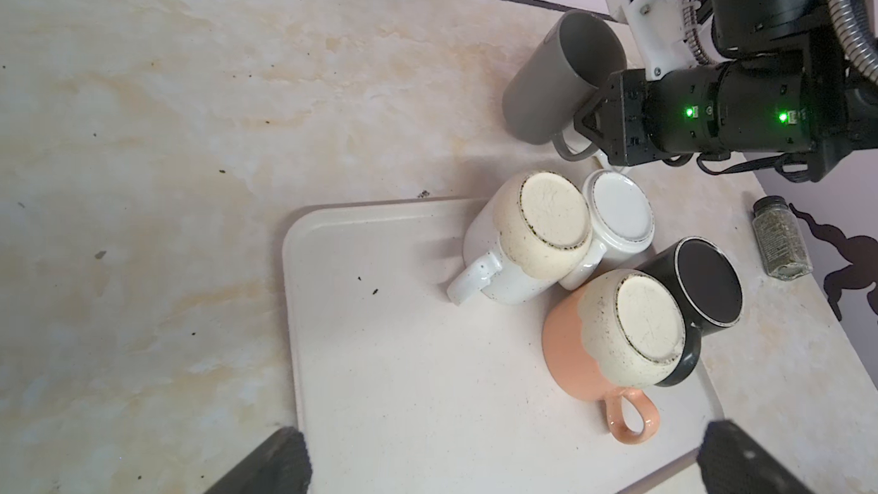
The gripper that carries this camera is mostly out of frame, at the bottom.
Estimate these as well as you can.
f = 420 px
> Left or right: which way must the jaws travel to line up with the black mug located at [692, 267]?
right
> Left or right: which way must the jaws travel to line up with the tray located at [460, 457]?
left
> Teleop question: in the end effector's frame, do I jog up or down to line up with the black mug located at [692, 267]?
down
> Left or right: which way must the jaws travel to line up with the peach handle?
right
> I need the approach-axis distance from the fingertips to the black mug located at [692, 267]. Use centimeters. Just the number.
25.0
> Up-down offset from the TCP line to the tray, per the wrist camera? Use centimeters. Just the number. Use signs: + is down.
20.7
